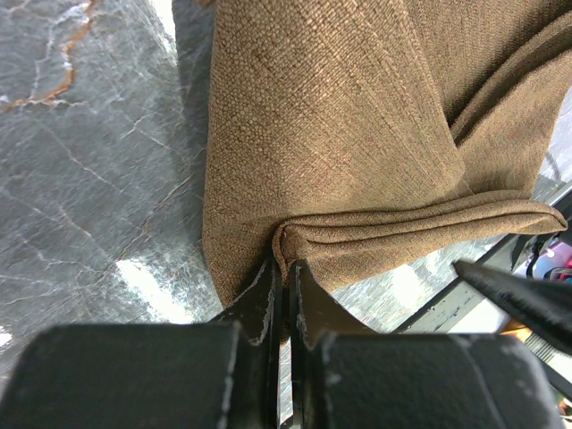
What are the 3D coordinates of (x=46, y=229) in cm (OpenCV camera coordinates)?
(-6.4, 0.3, 9.1)

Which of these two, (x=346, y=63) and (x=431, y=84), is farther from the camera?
(x=431, y=84)

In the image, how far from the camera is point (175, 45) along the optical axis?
84 mm

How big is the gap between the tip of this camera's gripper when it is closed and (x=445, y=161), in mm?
89

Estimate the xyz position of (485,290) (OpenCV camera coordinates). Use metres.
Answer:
(0.076, 0.029, 0.136)

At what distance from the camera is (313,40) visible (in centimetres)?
9.5

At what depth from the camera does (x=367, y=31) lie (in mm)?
102

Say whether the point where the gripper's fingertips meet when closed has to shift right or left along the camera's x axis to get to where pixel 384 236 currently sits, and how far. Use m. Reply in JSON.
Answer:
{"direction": "right", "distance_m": 0.047}

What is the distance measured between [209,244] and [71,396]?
0.094 metres

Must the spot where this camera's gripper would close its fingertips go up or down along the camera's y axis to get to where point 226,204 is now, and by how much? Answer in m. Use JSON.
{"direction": "up", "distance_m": 0.022}

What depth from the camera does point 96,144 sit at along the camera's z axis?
8.7 cm

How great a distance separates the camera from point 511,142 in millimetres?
201

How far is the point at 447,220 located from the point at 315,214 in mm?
83

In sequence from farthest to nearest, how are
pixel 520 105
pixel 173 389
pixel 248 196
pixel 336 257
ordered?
pixel 520 105 > pixel 336 257 > pixel 248 196 > pixel 173 389

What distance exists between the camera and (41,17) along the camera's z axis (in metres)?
0.068

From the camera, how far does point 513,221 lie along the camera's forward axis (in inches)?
8.11

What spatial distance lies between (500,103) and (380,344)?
17.9 cm

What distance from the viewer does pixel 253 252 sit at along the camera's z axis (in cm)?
13.6

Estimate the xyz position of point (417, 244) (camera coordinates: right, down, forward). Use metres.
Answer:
(0.066, 0.015, 0.182)

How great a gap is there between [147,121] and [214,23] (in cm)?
3.0

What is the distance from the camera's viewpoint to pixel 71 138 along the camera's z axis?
0.272 ft

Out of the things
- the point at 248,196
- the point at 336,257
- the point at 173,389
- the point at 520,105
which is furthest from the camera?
the point at 520,105

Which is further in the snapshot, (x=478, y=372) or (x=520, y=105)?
(x=520, y=105)

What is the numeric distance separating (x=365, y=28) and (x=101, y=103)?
0.075 m

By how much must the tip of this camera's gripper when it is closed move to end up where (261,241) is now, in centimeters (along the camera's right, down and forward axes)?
(-1.0, -0.9, -1.4)

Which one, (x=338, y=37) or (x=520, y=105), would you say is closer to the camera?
(x=338, y=37)

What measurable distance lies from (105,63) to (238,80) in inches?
1.25
